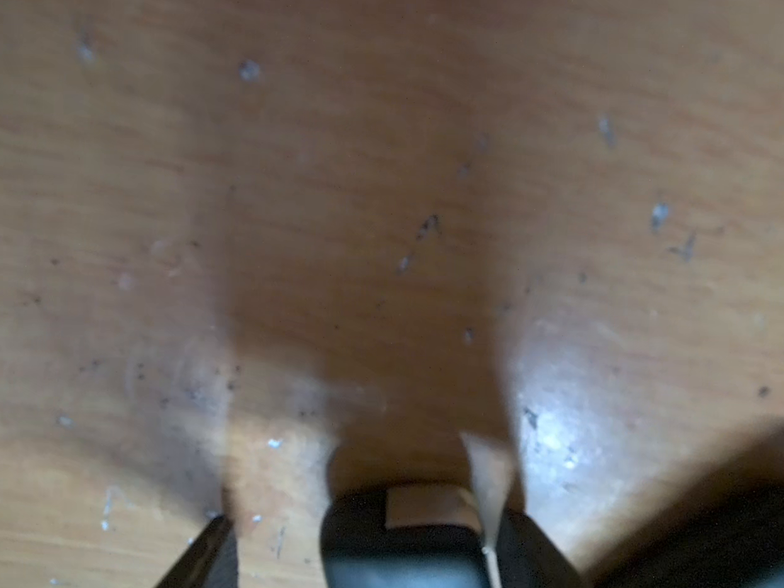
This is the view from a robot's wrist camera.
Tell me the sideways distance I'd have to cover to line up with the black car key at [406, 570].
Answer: right: 0.8 centimetres
